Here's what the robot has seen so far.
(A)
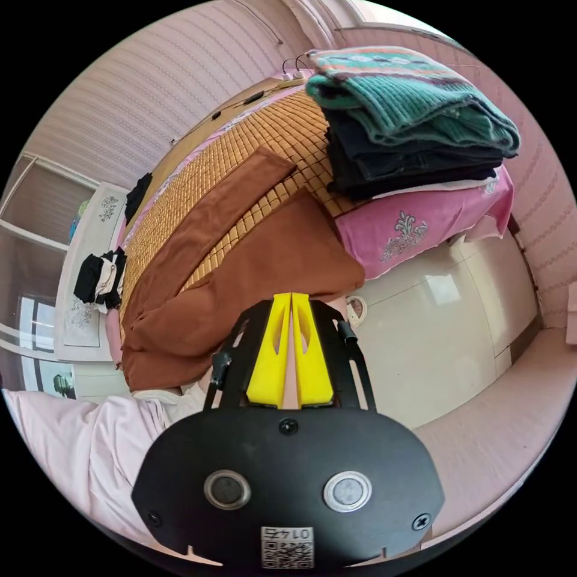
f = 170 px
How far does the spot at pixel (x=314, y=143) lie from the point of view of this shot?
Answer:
It's roughly 36 centimetres from the lens.
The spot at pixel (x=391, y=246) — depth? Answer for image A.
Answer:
Depth: 31 centimetres.
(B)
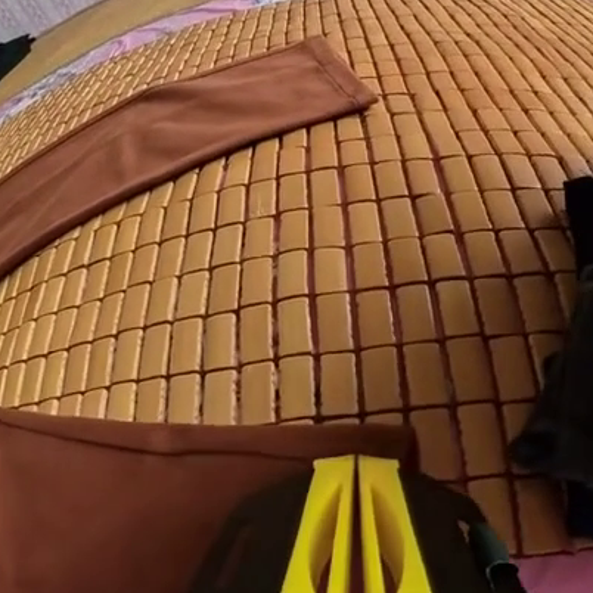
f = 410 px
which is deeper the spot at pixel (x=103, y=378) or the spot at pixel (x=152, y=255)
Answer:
The spot at pixel (x=152, y=255).
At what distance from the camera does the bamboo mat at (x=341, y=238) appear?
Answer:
I'd estimate 32 centimetres.
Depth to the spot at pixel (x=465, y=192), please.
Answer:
I'd estimate 32 centimetres.
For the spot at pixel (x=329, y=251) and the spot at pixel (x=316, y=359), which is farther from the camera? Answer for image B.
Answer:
That would be the spot at pixel (x=329, y=251).
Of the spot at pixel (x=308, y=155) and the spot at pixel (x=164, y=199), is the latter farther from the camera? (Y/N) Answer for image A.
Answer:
Y.
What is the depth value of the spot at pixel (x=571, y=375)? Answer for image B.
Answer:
Close to 17 centimetres.
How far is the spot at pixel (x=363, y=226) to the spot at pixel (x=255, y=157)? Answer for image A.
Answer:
They're about 44 centimetres apart.
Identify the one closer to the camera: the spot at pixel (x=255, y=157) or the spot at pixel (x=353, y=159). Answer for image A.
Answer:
It's the spot at pixel (x=353, y=159).
